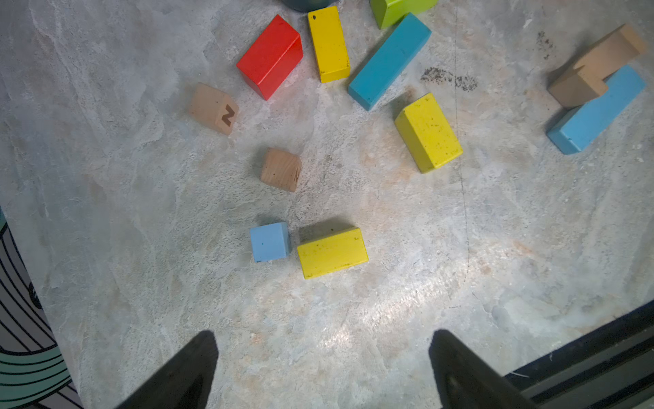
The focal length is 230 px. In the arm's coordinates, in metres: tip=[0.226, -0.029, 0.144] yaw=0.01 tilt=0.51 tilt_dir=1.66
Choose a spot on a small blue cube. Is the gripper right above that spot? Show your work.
Small blue cube: pixel (271, 244)
Spot straight below the gripper: (329, 273)
Offset right in the picture ~ -0.051 m
Offset up in the picture ~ 0.024 m
Picture right, in the arm's axes = (cos(yaw), sin(yaw)) = (cos(0.01), sin(0.01)) = (1.000, 0.010)
Picture up, in the arm's axes = (-sin(yaw), cos(yaw)) = (-0.010, 1.000)
Move = offset right * picture right + offset up * picture up = -0.051 * (1.000, 0.010) + 0.024 * (-0.010, 1.000) = (-0.051, 0.023) m
New position = tip + move = (0.226, -0.029) + (-0.051, 0.023) = (0.175, -0.006) m
Distance to move = sqrt((-0.051)**2 + 0.023**2) = 0.056 m
Lined up (within 0.02 m)? 0.056 >= 0.02, so no
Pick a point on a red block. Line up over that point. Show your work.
Red block: pixel (273, 56)
Spot straight below the gripper: (329, 273)
Offset right in the picture ~ -0.048 m
Offset up in the picture ~ 0.180 m
Picture right, in the arm's axes = (cos(yaw), sin(yaw)) = (cos(0.01), sin(0.01)) = (1.000, 0.010)
Picture up, in the arm's axes = (-sin(yaw), cos(yaw)) = (-0.010, 1.000)
Move = offset right * picture right + offset up * picture up = -0.048 * (1.000, 0.010) + 0.180 * (-0.010, 1.000) = (-0.050, 0.180) m
New position = tip + move = (0.226, -0.029) + (-0.050, 0.180) = (0.176, 0.151) m
Distance to move = sqrt((-0.050)**2 + 0.180**2) = 0.187 m
Lined up before moving (within 0.02 m)? 0.187 >= 0.02, so no
